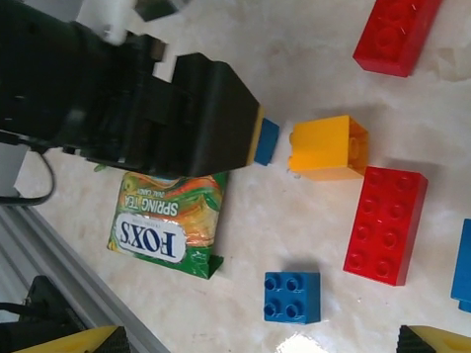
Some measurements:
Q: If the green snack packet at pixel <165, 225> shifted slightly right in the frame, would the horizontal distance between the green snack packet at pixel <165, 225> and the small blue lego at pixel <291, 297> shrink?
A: yes
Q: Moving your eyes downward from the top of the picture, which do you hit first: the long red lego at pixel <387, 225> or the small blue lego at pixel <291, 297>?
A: the long red lego
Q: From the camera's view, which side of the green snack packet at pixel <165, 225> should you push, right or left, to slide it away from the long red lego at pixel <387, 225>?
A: right
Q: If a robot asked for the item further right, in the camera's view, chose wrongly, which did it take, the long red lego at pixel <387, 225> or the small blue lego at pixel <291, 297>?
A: the small blue lego
